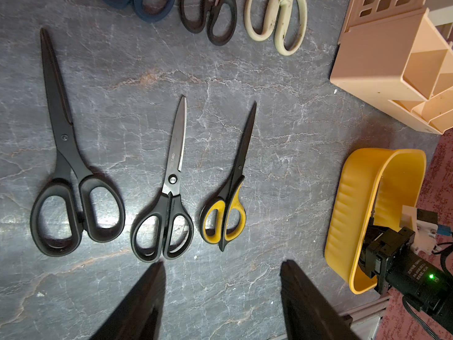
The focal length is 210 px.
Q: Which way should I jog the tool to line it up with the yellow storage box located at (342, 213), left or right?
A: right
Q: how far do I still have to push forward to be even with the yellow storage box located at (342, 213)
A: 8.4 inches
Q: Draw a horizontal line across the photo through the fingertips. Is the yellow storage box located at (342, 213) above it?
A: yes
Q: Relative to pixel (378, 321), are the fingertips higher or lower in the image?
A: higher
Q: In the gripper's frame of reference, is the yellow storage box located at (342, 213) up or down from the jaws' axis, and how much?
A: 6.3 inches down
